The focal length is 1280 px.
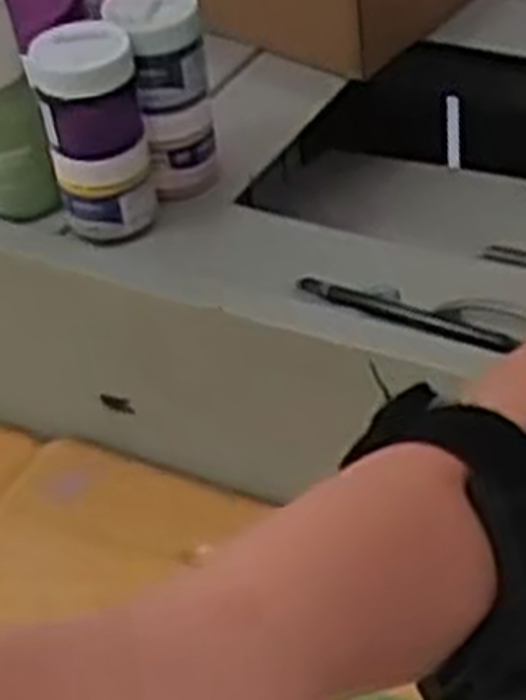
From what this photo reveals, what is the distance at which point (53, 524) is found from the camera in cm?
79.6

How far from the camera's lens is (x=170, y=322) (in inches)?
28.96

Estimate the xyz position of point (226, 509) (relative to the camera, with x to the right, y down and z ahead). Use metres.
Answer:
(-0.023, 0.099, 0.791)

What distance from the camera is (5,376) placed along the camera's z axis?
0.852m

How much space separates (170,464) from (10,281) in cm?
15.0

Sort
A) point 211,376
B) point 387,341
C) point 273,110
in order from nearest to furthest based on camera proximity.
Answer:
point 387,341 → point 211,376 → point 273,110

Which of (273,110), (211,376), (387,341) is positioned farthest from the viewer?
(273,110)

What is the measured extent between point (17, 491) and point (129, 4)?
30.7 cm

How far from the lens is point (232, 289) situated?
28.29 inches

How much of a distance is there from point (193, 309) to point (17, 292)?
0.418 feet

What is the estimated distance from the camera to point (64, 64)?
71.6 cm

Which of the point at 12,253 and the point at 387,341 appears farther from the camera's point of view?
the point at 12,253

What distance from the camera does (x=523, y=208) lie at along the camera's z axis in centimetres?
87.9

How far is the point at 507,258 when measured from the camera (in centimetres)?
82.8

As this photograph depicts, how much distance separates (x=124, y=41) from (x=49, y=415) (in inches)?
9.99

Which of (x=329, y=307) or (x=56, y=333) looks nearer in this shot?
(x=329, y=307)

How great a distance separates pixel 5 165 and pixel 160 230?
0.327 ft

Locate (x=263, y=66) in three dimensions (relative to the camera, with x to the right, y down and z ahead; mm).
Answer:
(1, -197, 914)

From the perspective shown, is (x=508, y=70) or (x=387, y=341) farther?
(x=508, y=70)

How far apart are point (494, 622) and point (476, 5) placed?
27.97 inches

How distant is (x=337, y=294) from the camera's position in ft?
2.359

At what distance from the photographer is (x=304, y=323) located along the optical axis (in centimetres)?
70.0

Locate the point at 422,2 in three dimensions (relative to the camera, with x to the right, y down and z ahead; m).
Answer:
(0.113, -0.245, 0.922)
